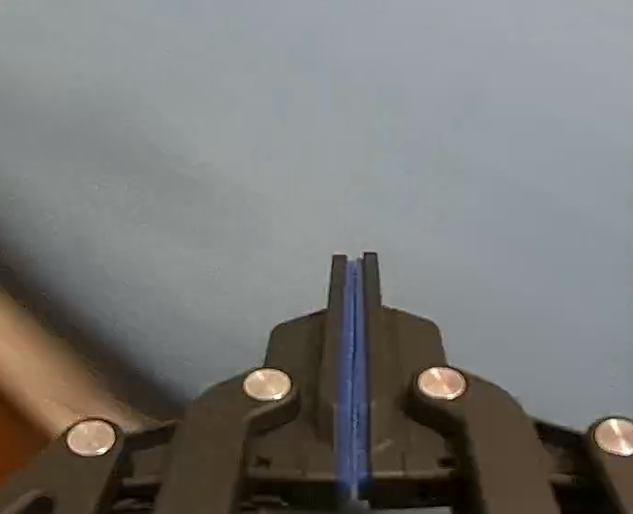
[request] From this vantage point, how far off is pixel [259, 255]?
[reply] Approximately 0.195m
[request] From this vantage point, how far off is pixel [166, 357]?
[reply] Approximately 0.175m
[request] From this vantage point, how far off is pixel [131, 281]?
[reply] Approximately 0.186m
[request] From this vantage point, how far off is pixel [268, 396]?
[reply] Approximately 0.082m
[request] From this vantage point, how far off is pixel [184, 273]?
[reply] Approximately 0.189m
